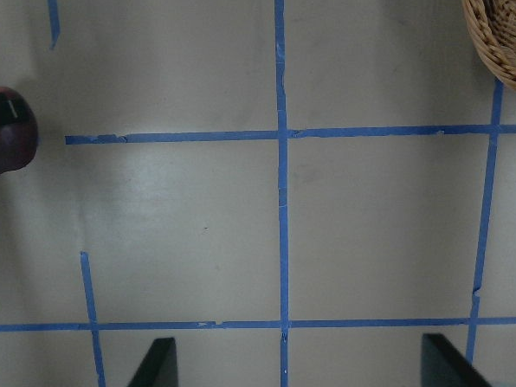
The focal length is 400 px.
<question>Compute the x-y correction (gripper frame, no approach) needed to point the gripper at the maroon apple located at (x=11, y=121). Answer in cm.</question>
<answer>It's 25.5 centimeters to the left and 10.7 centimeters up in the gripper's frame.</answer>
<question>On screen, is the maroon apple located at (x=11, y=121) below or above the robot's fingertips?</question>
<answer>In the camera image, the maroon apple located at (x=11, y=121) is above the robot's fingertips.</answer>
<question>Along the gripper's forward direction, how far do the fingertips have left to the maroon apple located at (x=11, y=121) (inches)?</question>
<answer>Still 9.2 inches.</answer>
